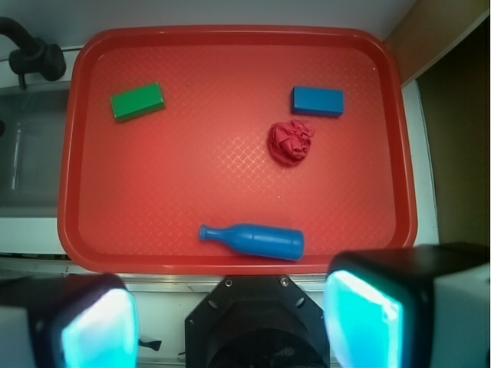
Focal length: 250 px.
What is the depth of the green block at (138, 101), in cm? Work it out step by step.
Real size ≈ 6.1 cm
Edges: (114, 110), (161, 94)
Size in pixels = √((161 - 114)² + (110 - 94)²) = 50 px
Depth = focal length · real size / size in pixels = 250 · 6.1 / 50 = 30.5 cm
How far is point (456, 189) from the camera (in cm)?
26.5
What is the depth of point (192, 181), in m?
0.293
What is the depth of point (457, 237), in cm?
26.4
